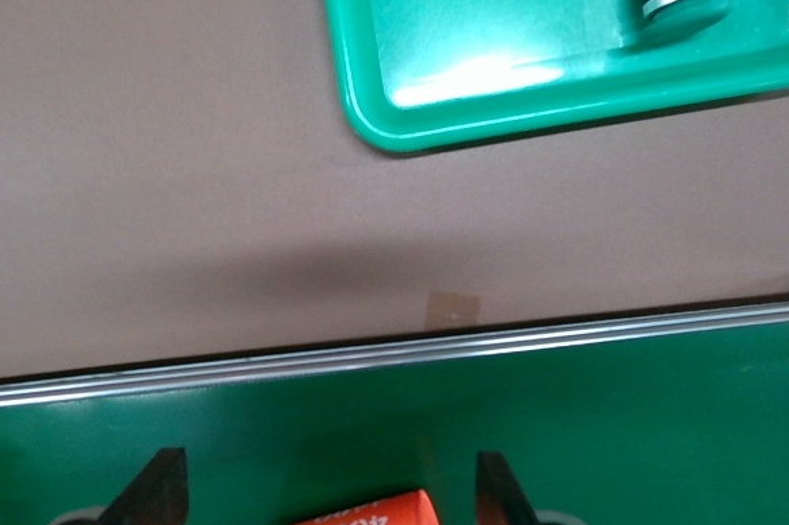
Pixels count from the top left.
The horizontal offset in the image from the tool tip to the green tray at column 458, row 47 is 2.2 inches right.
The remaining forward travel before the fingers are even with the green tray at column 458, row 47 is 4.8 inches.
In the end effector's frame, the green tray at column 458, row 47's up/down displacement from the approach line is 6.5 inches up.
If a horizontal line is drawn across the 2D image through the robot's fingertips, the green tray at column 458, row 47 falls above it.
